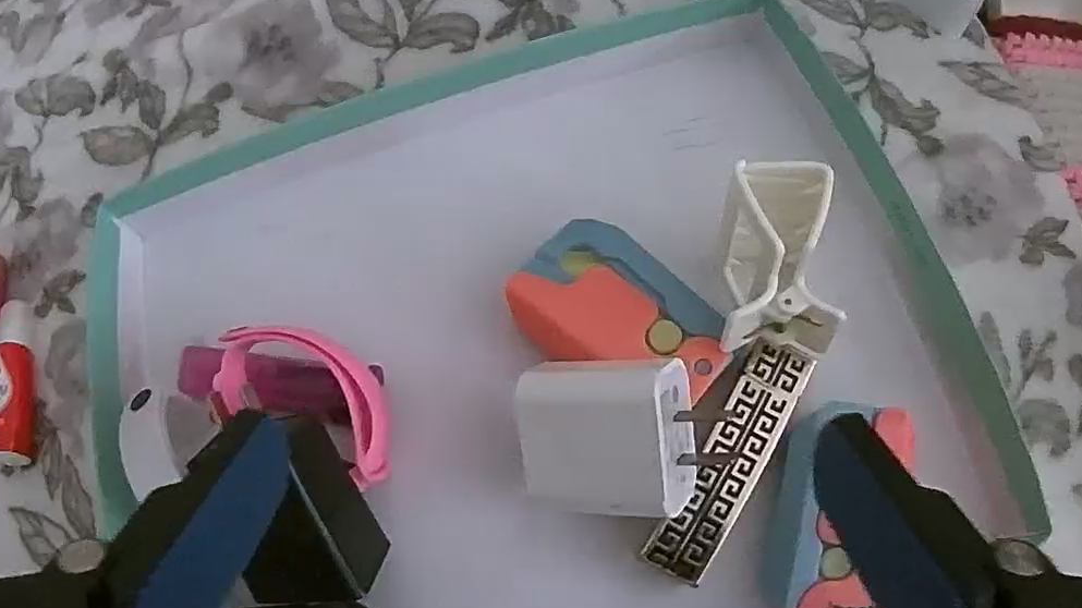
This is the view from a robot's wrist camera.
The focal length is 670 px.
1. For a loop over y counting up from 0 in top-left-origin pixel coordinates, which is reached first, the white clip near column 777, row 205 or the white charger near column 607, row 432?
[A] the white clip
[B] the white charger
[A] the white clip
2. With x counting up from the image's left edge, would assigning the white clip's x to the white charger by mistake give an x that is too small or too large?
[A] too small
[B] too large
[B] too large
3. To put the white charger on the opposite side of the white clip in the camera's view, should it be moved right or left?
[A] right
[B] left
[A] right
4. Suppose the picture is drawn on a screen starting at its top row. Which shows up first, the white clip or the white charger?
[A] the white charger
[B] the white clip
[B] the white clip
